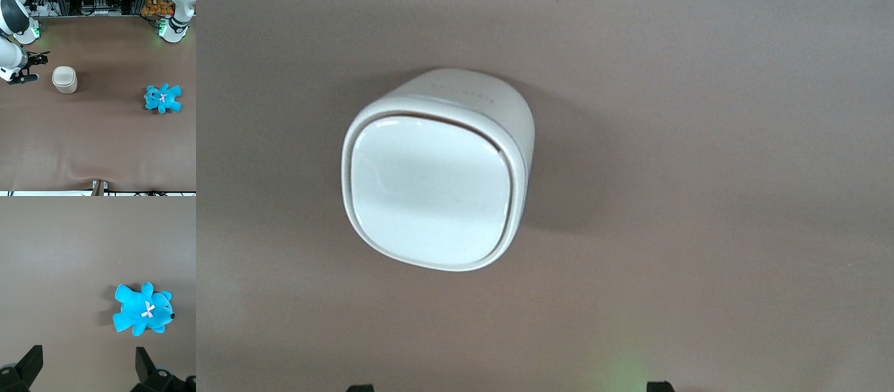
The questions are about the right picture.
Say whether the arm needs to shift left or right to align with the lid near (433, 196). Tell me briefly.
left
What's the along-axis gap between the gripper tips and the lid near (433, 196)? Tell me briefly.
Close to 17.1 cm.
What vertical jog, in the gripper's frame, puts the fingertips in line with the lid near (433, 196)? Tell me briefly.
About 4.9 cm up.
